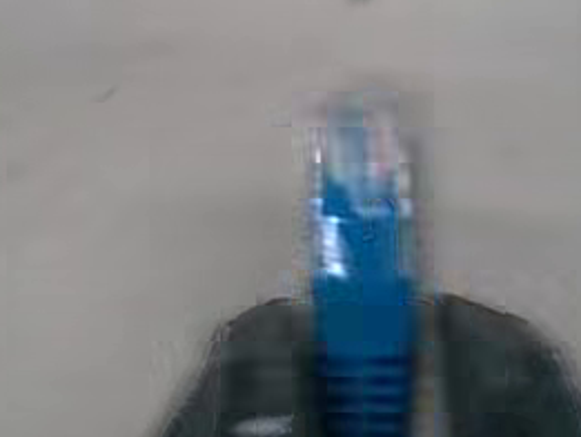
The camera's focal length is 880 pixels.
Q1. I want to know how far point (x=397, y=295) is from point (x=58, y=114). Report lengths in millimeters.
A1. 46

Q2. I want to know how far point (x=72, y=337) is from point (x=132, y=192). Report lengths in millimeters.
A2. 18

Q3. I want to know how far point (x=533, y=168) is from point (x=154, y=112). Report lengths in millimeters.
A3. 46

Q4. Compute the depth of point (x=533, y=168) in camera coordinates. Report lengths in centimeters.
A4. 10.7

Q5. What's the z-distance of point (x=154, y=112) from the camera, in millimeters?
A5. 107

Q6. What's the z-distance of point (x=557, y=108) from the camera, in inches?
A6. 4.3

